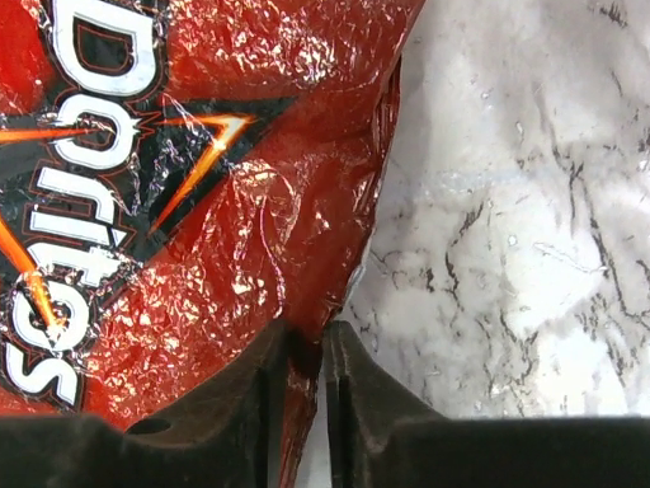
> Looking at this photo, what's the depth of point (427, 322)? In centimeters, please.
14.6 cm.
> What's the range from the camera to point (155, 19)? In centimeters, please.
13.0 cm.
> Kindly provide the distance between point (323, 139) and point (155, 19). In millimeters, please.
52 mm.
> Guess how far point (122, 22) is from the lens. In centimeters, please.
13.0 cm.
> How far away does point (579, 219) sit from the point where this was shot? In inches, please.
5.4 in.
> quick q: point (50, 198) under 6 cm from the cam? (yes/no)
No.
